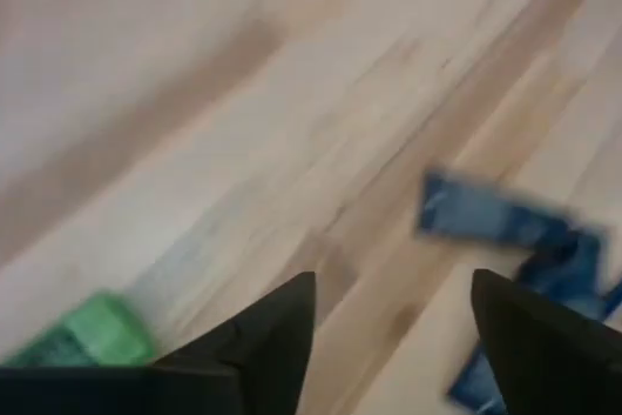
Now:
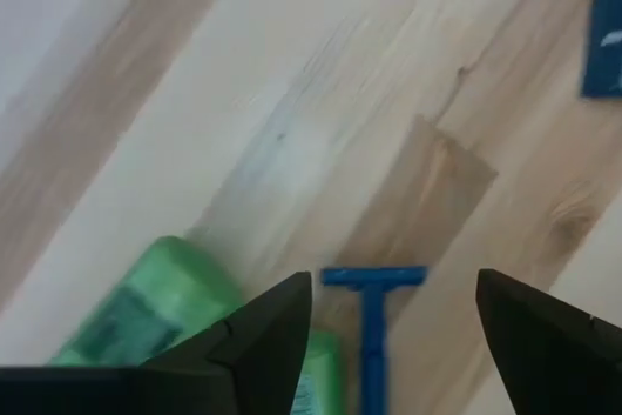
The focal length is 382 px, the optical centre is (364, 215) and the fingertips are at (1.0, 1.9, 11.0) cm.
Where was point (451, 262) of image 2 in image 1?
[324, 339]
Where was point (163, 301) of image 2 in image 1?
[94, 341]
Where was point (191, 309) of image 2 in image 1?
[116, 351]
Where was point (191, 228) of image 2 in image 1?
[126, 288]
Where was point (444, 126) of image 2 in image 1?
[332, 234]
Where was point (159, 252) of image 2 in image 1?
[97, 299]
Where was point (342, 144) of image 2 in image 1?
[256, 240]
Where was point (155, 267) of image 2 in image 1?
[91, 312]
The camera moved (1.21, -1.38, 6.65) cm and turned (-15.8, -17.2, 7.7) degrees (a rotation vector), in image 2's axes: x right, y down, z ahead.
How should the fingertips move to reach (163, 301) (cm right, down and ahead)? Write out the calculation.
Same point in image 1: (94, 341)
Lens distortion: small
Corrected for the turn = (94, 341) rotated by (15.8, 17.2, -7.7) degrees = (257, 243)
Parallax in x = 257 - 163 = 94 px
Pixels from centre = 257 - 364 = -107 px
Depth = (focal length · move right - pixels from centre · move ahead) / parallax = (382 · 1.21 - (-107) · 6.65) / 94 = (462.22 - (-711.55)) / 94 = 1173.77 / 94 = 12.5 cm
Right of the camera = (x - centre x) · depth / focal length = (163 - 364) · 12.5 / 382 = -6.6 cm
Down from the camera = (y - centre y) · depth / focal length = (301 - 215) · 12.5 / 382 = 2.8 cm
From the fingertips = (right, down, depth) - fingertips = (-6.6, 2.8, 12.5) - (1.0, 1.9, 11.0) = (-7.6, 0.9, 1.5) cm
If I closed now, would that point be between the fingertips? no
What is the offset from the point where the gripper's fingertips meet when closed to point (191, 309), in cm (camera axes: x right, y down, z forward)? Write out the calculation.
Same point in image 1: (116, 351)
Lens distortion: small
Corrected for the turn = (116, 351) rotated by (15.8, 17.2, -7.7) degrees = (275, 250)
Parallax in x = 275 - 191 = 84 px
Pixels from centre = 275 - 364 = -89 px
Depth = (focal length · move right - pixels from centre · move ahead) / parallax = (382 · 1.21 - (-89) · 6.65) / 84 = (462.22 - (-591.85)) / 84 = 1054.07 / 84 = 12.5 cm
Right of the camera = (x - centre x) · depth / focal length = (191 - 364) · 12.5 / 382 = -5.7 cm
Down from the camera = (y - centre y) · depth / focal length = (309 - 215) · 12.5 / 382 = 3.1 cm
From the fingertips = (right, down, depth) - fingertips = (-5.7, 3.1, 12.5) - (1.0, 1.9, 11.0) = (-6.7, 1.2, 1.5) cm
If I closed now, would that point be between the fingertips? no
